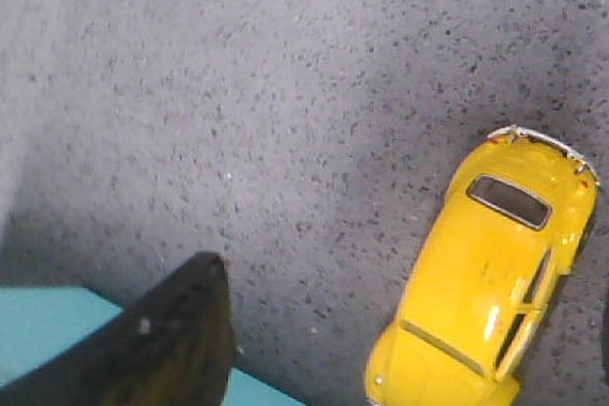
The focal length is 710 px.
**Is the yellow beetle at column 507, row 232 leftward or rightward of the gripper?**
right

